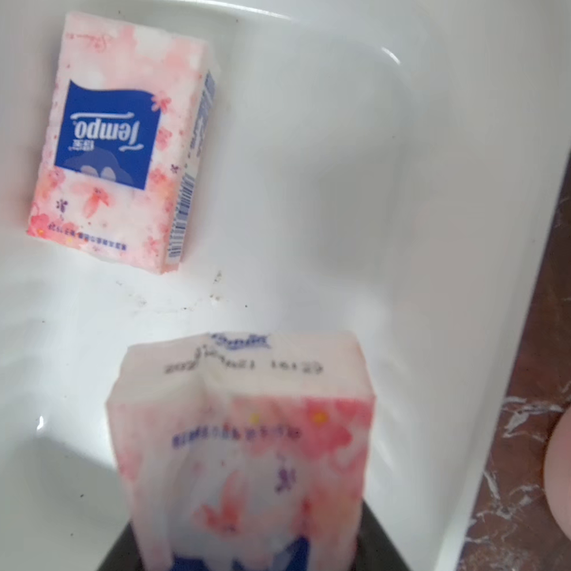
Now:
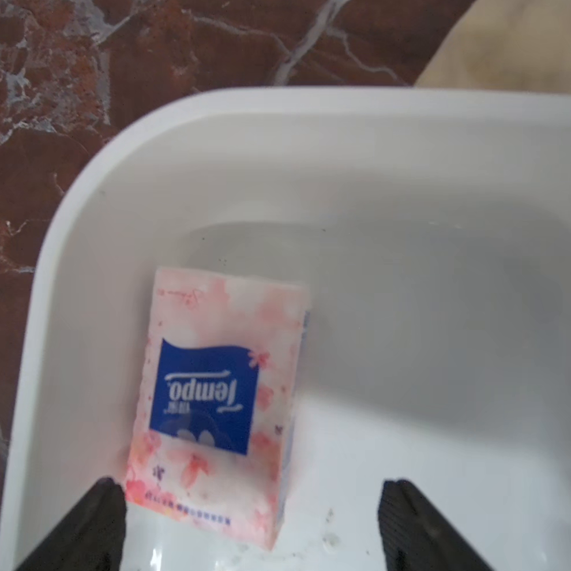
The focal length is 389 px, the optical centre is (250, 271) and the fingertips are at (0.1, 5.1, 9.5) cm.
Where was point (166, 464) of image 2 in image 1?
[70, 197]
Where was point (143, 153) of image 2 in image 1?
out of view
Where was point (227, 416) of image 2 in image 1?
[128, 154]
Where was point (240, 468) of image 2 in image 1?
[137, 200]
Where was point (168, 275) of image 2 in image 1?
[78, 20]
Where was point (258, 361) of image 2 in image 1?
[160, 105]
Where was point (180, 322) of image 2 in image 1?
[88, 65]
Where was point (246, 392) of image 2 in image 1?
[147, 133]
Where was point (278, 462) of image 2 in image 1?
[172, 197]
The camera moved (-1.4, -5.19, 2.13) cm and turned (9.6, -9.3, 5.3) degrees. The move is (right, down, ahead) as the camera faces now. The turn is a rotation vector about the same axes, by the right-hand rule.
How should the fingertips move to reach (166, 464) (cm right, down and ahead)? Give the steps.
In image 1: (70, 197)
Lens distortion: small, but non-square pixels can throw off triangulation
Depth by eye ≈ 12.1 cm
Right of the camera ≈ -2.6 cm
Down from the camera ≈ 5.6 cm
Offset = (right, down, depth) - fingertips = (-2.6, 5.6, 12.1) - (0.1, 5.1, 9.5) = (-2.7, 0.5, 2.6) cm
Between the fingers? no
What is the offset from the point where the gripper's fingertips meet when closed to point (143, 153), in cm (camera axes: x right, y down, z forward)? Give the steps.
In image 1: out of view, so can't triangulate
Depth by eye ≈ 9.6 cm
Right of the camera ≈ -2.6 cm
Down from the camera ≈ -2.7 cm
Offset = (right, down, depth) - fingertips = (-2.6, -2.7, 9.6) - (0.1, 5.1, 9.5) = (-2.7, -7.8, 0.1) cm
Between the fingers? no
